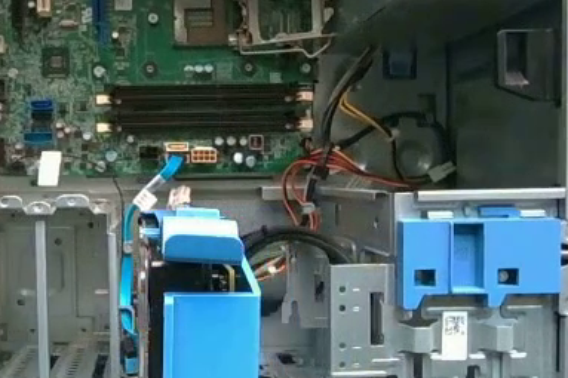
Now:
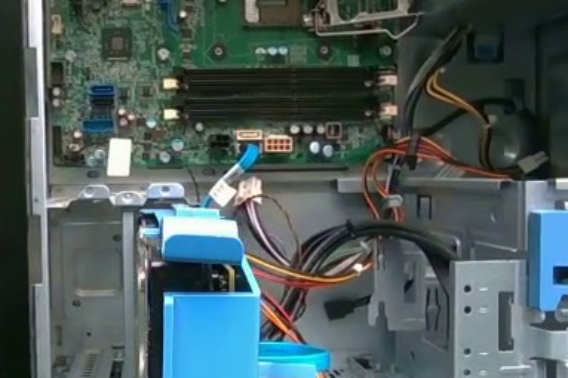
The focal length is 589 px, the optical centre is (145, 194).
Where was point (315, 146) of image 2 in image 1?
[238, 156]
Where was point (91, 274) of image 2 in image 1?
[34, 275]
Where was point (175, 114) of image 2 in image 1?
[107, 128]
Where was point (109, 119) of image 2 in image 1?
[48, 132]
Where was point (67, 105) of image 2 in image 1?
[10, 119]
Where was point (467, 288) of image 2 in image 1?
[342, 288]
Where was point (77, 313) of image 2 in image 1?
[22, 311]
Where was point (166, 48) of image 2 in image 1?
[102, 65]
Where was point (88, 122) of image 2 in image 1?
[29, 134]
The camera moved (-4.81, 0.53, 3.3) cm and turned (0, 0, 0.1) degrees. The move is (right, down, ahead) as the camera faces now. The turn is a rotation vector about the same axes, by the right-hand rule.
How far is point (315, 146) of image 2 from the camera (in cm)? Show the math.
Same point in image 1: (238, 156)
Lens distortion: small
Corrected for the turn = (238, 156) rotated by (0, 0, -0.1) degrees = (238, 156)
Disparity in x = 238 - 315 = -77 px
Pixels from centre = 238 - 145 = 93 px
Depth = (focal length × move right - pixels from centre × move ahead) / disparity = (589 × (-4.81) - 93 × 3.3) / (-77) = (-2833.09 - 306.9) / (-77) = -3139.99 / (-77) = 40.8 cm
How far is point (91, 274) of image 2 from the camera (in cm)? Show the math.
Same point in image 1: (34, 275)
Lens distortion: small
Corrected for the turn = (34, 275) rotated by (0, 0, -0.1) degrees = (34, 275)
Disparity in x = 34 - 91 = -57 px
Pixels from centre = 34 - 145 = -111 px
Depth = (focal length × move right - pixels from centre × move ahead) / disparity = (589 × (-4.81) - (-111) × 3.3) / (-57) = (-2833.09 - (-366.3)) / (-57) = -2466.79 / (-57) = 43.3 cm
